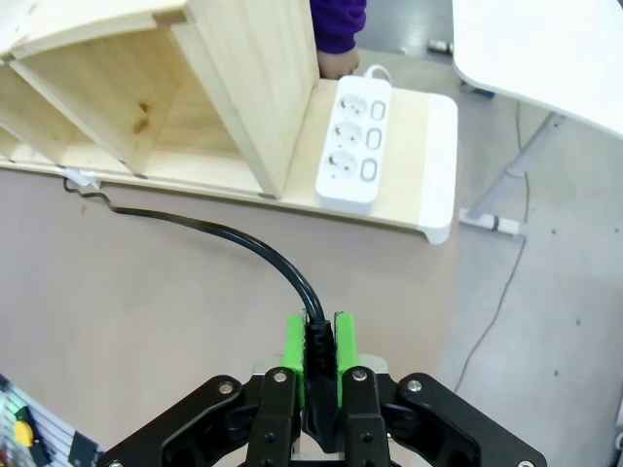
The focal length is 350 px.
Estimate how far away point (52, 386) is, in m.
0.43
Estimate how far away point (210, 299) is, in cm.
45.2
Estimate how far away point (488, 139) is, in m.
1.42
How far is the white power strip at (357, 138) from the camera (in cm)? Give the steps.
Real size ≈ 6.8 cm
Edges: (327, 133), (385, 143)
Apparent size = √((385 − 327)² + (143 − 133)²) = 59 px
Depth = focal length × real size ÷ apparent size = 350 × 6.8 ÷ 59 = 40.3 cm
